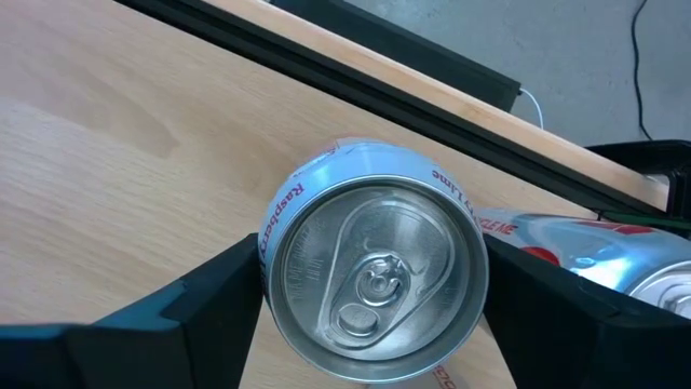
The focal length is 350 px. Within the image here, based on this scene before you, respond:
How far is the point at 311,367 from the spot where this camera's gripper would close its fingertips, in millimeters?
149

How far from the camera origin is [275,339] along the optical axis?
0.22m

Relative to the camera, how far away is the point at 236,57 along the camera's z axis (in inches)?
8.36

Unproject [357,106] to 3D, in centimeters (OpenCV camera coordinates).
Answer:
(0.8, -5.6, 22.2)

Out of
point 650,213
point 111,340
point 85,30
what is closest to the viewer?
point 111,340

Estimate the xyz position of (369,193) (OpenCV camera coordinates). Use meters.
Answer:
(0.006, 0.000, 0.088)

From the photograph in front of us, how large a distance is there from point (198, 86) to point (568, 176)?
0.799 feet

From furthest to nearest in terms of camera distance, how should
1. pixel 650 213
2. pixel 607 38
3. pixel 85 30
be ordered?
pixel 607 38
pixel 650 213
pixel 85 30

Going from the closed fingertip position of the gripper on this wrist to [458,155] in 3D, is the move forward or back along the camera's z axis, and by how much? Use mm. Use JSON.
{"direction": "forward", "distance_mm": 112}

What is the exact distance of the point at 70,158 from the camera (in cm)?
20.5

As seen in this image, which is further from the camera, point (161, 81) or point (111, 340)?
point (161, 81)

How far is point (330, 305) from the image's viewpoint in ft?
0.31

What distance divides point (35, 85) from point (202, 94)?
9.4 centimetres

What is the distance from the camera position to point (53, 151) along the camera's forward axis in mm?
204

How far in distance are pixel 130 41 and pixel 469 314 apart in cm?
23.2

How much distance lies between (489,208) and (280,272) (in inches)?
6.58

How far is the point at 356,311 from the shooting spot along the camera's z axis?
0.310 ft

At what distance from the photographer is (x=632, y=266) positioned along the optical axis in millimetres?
108

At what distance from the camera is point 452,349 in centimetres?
9.5

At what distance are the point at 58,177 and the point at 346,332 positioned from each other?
0.21 metres

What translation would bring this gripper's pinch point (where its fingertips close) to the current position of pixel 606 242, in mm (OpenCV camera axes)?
(79, -2, 11)

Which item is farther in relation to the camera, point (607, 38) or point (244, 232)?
point (607, 38)

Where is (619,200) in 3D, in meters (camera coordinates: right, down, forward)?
(0.186, 0.003, 0.236)

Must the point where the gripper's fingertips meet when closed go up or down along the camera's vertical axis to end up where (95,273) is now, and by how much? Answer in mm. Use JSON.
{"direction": "down", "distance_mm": 29}

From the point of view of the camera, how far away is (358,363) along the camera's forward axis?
0.10 metres

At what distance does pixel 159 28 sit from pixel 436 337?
22.4cm

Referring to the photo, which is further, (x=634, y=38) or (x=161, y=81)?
(x=634, y=38)
